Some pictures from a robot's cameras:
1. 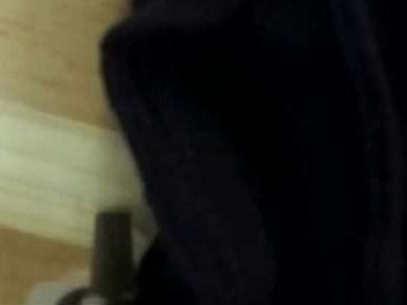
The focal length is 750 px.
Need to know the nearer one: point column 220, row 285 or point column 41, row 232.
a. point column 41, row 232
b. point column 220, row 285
b
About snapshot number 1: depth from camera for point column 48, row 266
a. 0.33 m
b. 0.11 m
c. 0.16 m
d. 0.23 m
c
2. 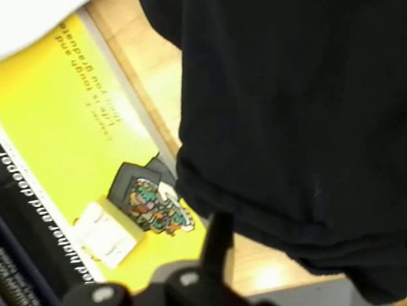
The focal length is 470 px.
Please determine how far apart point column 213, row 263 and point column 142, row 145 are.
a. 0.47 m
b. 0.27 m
b
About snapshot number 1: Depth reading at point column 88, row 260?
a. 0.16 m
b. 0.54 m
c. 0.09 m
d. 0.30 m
a
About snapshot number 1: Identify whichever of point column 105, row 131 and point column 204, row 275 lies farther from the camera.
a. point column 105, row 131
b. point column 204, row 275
a
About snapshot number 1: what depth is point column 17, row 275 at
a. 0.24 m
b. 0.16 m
b
